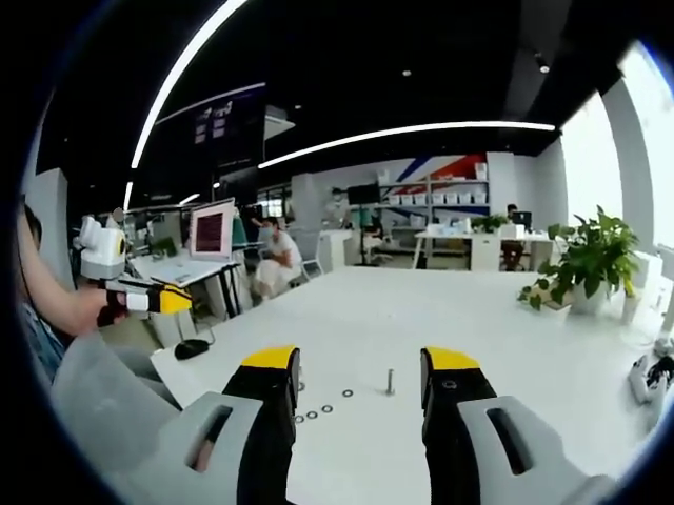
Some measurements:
Find the depth of pixel (489,326).
1.7 feet.
Find the distance between pixel (379,403) and the camera.
1.1 feet.
Need depth of pixel (506,167) from the camera.
13.3 feet.
I want to know how far pixel (294,179) is from the camera.
19.7 feet.
Could you work out the distance between pixel (360,211) and pixel (506,167)?
11.9 feet.
Which one is farther, camera-wise: pixel (325,352) or pixel (482,183)?
Pixel (482,183).
what depth is pixel (360,211) at
13.6 feet.
